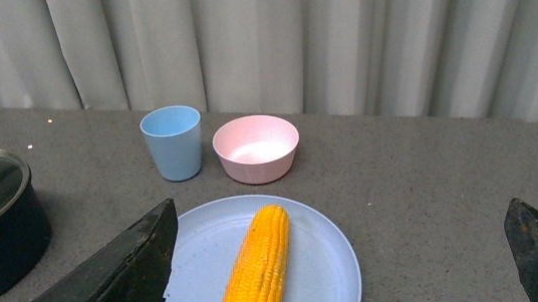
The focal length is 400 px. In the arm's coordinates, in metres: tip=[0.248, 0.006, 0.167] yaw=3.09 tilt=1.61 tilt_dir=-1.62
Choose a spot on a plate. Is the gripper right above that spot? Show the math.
Plate: at (322, 295)
Spot straight below the gripper: below the image
Error right in the image: about 0.006 m
Error up in the image: about 0.183 m
Image right, in the arm's axes = (cos(yaw), sin(yaw)) = (cos(3.09), sin(3.09)) = (-0.999, 0.052)
Image up, in the arm's axes = (-sin(yaw), cos(yaw)) = (-0.052, -0.999)
Move = error right * image right + error up * image up = 0.006 * (-0.999, 0.052) + 0.183 * (-0.052, -0.999) = (-0.016, -0.183) m
Target = tip + move = (0.248, 0.006) + (-0.016, -0.183) = (0.232, -0.177) m
Distance to move = sqrt((-0.016)^2 + (-0.183)^2) = 0.184 m
Lined up (within 0.02 m)? 0.184 >= 0.02, so no
